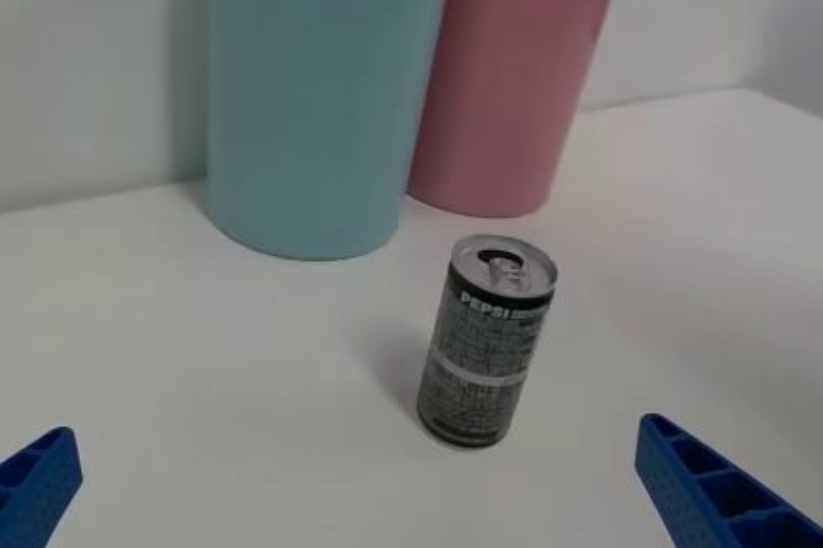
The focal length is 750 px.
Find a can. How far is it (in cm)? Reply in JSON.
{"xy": [486, 338], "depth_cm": 35.7}
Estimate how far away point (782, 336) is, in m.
0.518
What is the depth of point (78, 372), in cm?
40.9
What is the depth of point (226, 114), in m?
0.499
